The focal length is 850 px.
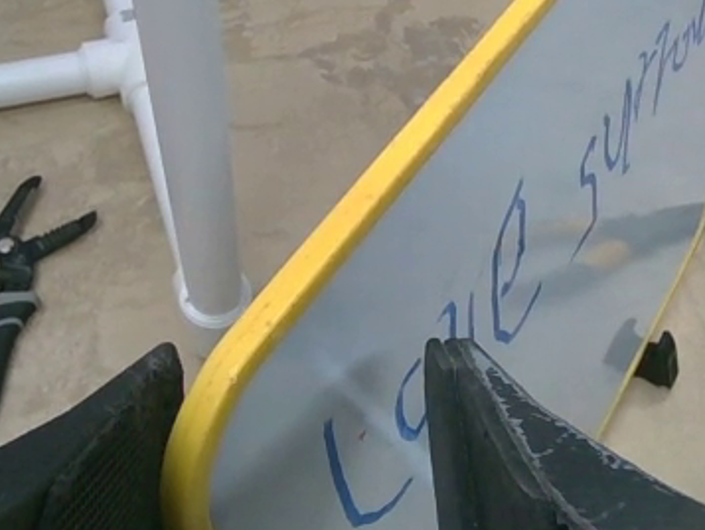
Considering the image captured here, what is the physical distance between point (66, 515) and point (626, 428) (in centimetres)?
39.9

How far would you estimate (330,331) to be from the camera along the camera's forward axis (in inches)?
5.81

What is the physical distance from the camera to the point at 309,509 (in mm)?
165

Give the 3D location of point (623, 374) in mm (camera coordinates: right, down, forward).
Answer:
(130, 52, 410)

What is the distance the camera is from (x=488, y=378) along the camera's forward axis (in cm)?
11.9

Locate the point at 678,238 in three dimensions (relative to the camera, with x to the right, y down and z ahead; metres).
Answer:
(0.162, -0.013, 0.419)

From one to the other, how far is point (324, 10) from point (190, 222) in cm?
30.0

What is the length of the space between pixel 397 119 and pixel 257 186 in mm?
103

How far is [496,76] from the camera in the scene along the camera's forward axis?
17.4cm

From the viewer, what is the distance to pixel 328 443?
163 mm

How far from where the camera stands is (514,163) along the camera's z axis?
0.649 ft

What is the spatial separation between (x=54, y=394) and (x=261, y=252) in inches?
5.09

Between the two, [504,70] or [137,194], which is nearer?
[504,70]

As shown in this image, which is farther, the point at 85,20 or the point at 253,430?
the point at 85,20

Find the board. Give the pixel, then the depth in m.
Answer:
[542, 186], 0.221 m

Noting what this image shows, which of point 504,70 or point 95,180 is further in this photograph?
point 95,180

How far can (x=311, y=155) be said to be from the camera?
0.509m

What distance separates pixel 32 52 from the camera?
53.2 centimetres
